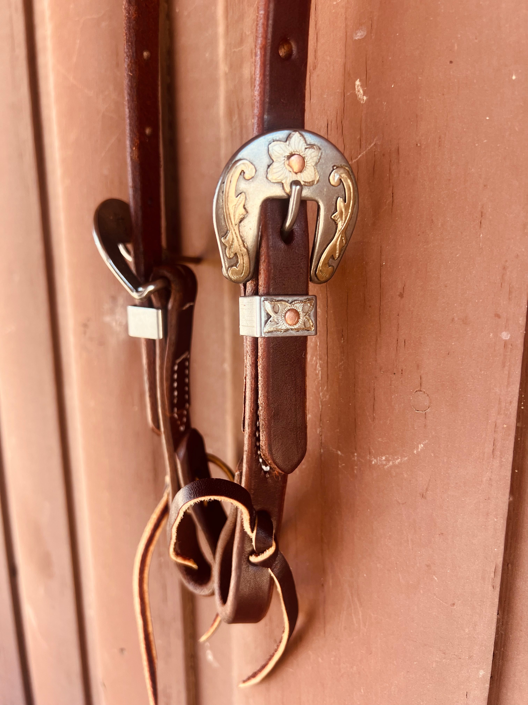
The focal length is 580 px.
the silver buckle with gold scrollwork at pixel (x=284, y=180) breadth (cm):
5.0
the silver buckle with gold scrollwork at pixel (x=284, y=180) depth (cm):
19.4
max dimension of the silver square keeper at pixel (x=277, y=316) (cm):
2.6
